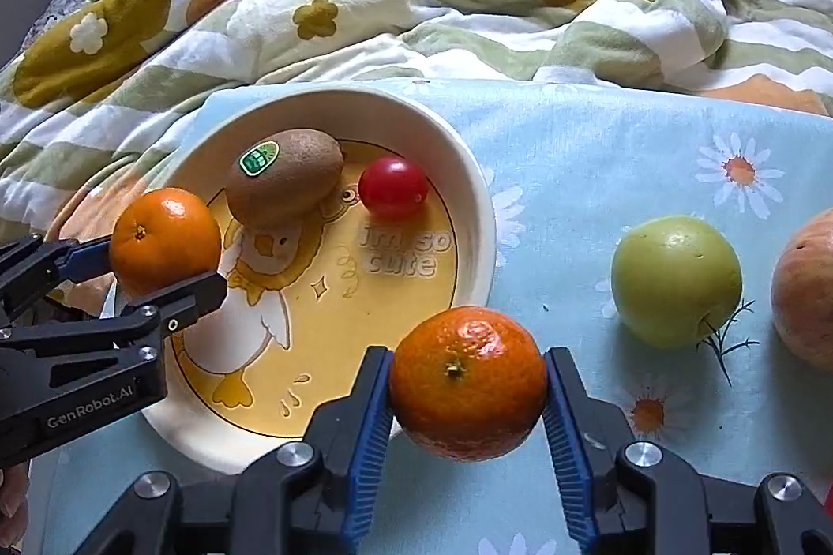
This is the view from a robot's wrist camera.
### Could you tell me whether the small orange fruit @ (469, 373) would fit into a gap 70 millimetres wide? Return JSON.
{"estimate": true}

